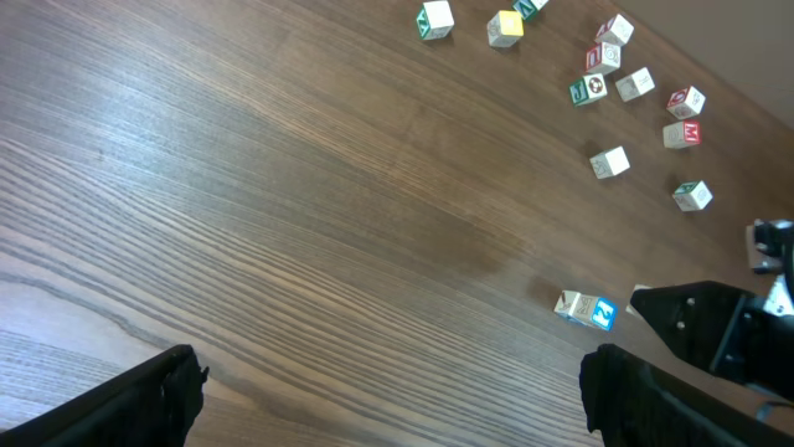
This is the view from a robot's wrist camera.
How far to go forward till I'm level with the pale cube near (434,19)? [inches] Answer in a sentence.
Counting only the direction the gripper points, the pale cube near (434,19) is ahead of the jaw tips by 17.3 inches.

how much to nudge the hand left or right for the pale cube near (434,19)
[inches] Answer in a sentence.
Measured sideways from the fingers, the position of the pale cube near (434,19) is 1.6 inches to the right.

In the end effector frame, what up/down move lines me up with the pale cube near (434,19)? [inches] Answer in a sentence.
Aligning the fingers with the pale cube near (434,19), as seen in the wrist camera, takes a vertical move of 3.2 inches up.

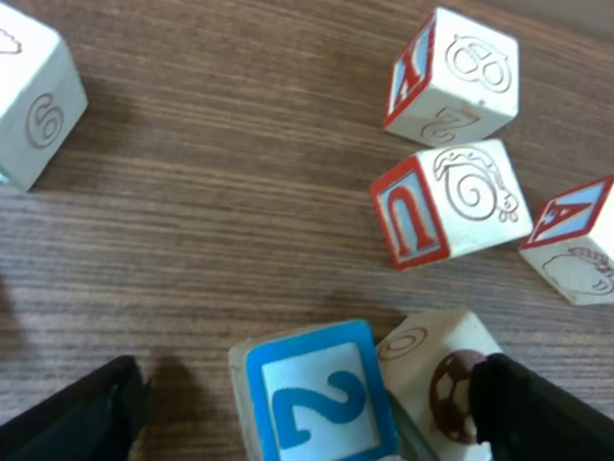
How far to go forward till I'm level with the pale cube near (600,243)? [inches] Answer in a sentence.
Counting only the direction the gripper points, the pale cube near (600,243) is ahead of the jaw tips by 1.7 inches.

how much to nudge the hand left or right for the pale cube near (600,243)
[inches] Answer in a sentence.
Measured sideways from the fingers, the position of the pale cube near (600,243) is 3.5 inches to the right.

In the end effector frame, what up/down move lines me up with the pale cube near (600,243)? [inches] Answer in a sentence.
Aligning the fingers with the pale cube near (600,243), as seen in the wrist camera, takes a vertical move of 0.5 inches up.

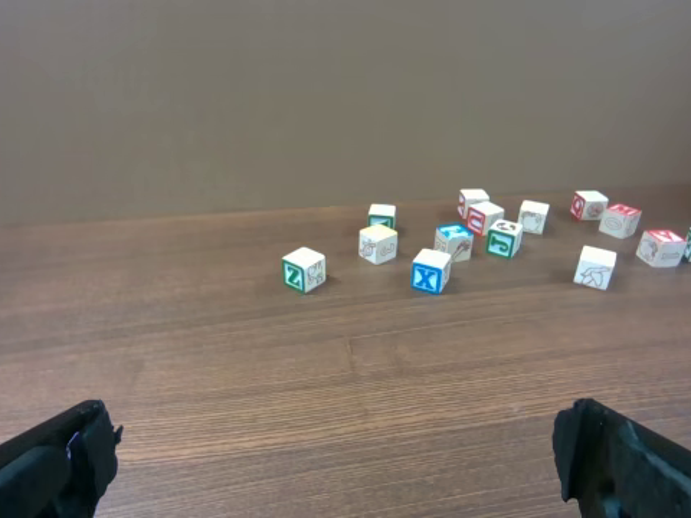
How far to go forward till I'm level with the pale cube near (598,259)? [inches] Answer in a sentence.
Counting only the direction the gripper points, the pale cube near (598,259) is ahead of the jaw tips by 13.2 inches.

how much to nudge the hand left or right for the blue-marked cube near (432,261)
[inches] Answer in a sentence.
Measured sideways from the fingers, the position of the blue-marked cube near (432,261) is 3.4 inches to the right.

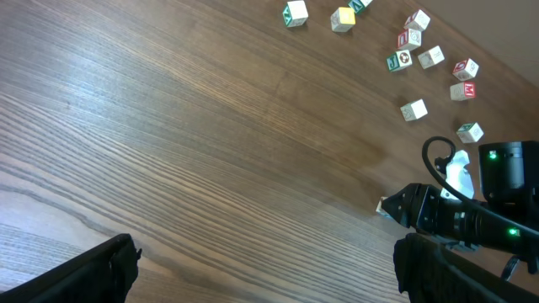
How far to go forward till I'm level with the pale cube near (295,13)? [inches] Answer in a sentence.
Counting only the direction the gripper points, the pale cube near (295,13) is ahead of the jaw tips by 17.3 inches.

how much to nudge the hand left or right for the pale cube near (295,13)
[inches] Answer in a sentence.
Measured sideways from the fingers, the position of the pale cube near (295,13) is 1.6 inches to the right.

